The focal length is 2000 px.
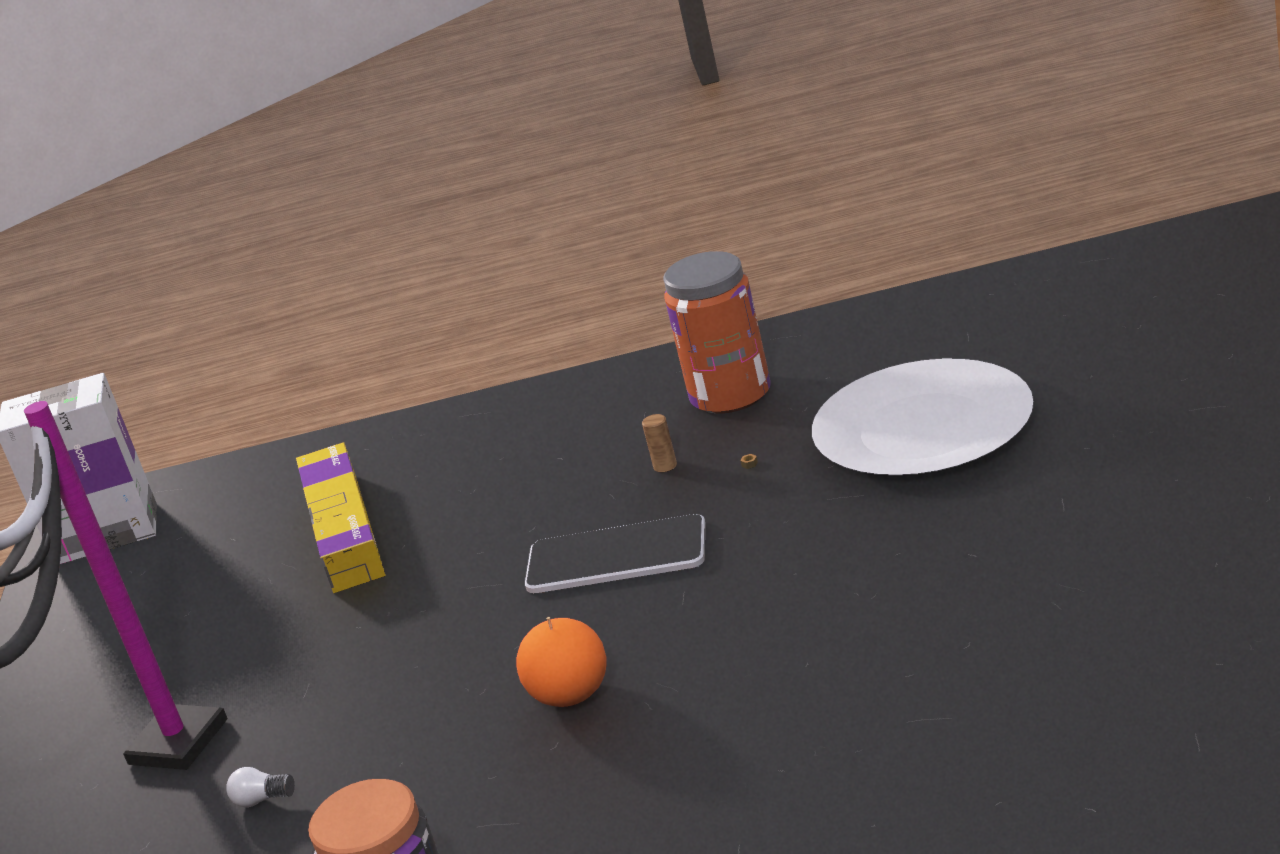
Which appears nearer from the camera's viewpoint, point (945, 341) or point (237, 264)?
point (945, 341)

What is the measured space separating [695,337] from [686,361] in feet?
0.111

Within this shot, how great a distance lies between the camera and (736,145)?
421.1 centimetres

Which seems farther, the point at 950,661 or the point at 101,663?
the point at 101,663

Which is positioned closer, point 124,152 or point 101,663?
point 101,663

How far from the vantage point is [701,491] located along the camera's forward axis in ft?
5.725

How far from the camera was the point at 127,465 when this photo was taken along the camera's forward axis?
73.24 inches

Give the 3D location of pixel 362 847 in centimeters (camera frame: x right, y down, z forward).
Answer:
(-17.7, 26.8, 127.3)

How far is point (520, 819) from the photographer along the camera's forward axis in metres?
1.415

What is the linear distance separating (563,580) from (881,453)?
0.982 feet

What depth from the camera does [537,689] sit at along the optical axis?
1491mm

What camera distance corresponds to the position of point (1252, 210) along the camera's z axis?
1.971 m

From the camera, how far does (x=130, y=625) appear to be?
1526mm

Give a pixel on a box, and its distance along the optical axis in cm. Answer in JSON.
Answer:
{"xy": [92, 458], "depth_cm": 184.8}

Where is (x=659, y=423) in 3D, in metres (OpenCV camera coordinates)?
(0.017, -0.003, 1.764)

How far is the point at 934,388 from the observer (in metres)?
1.797

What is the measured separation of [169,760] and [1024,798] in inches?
26.16

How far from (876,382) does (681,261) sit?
21.1 centimetres
